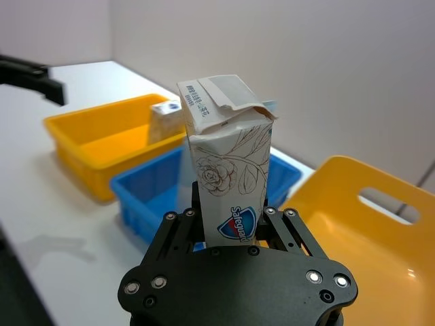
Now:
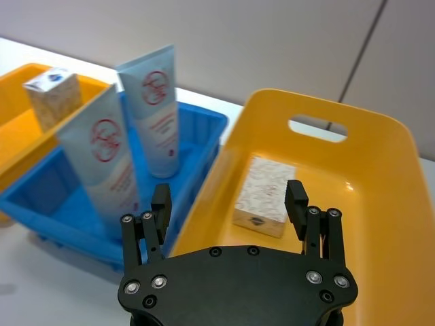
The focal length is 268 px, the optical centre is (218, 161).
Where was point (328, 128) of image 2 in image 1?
[399, 212]
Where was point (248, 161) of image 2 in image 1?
[310, 219]
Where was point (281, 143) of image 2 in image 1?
[346, 210]
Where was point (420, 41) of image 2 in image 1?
out of view
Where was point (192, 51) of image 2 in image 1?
[281, 112]
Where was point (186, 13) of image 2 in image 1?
[286, 82]
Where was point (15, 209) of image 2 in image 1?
[121, 190]
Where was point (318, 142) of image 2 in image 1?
[385, 219]
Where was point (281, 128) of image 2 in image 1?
[349, 196]
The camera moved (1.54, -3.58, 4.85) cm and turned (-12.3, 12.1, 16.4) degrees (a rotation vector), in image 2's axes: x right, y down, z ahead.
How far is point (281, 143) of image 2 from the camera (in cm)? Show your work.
Match in image 1: (346, 210)
Lens distortion: small
Corrected for the turn = (346, 210) rotated by (12.3, -12.1, -16.4) degrees = (282, 124)
Shift in y = 124 - 143 = -19 px
Pixels from centre = 124 - 161 = -37 px
Depth = (focal length * move down - pixels from centre * move ahead) / shift = (268 * (-3.58) - (-37) * 4.85) / (-19) = (-959.44 - (-179.45)) / (-19) = -779.99 / (-19) = 41.1 cm
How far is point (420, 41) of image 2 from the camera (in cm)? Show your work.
Match in image 1: out of view, so can't triangulate
Depth by eye ≈ 34.8 cm
